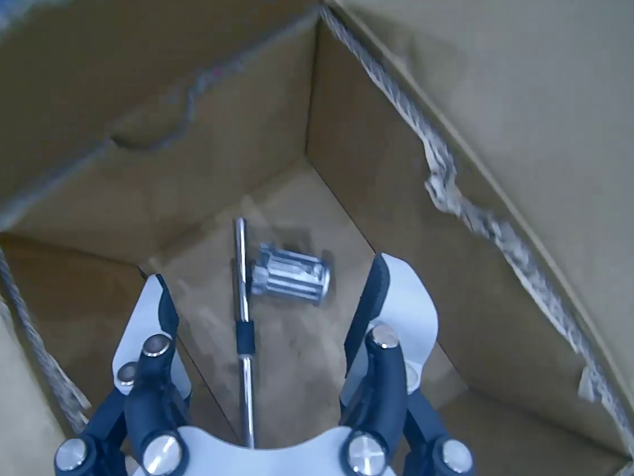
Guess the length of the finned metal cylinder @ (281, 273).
71 millimetres
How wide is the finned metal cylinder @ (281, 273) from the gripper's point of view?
41 millimetres
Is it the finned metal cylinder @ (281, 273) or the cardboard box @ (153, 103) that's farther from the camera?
the finned metal cylinder
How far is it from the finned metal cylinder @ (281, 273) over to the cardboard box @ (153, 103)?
158 millimetres
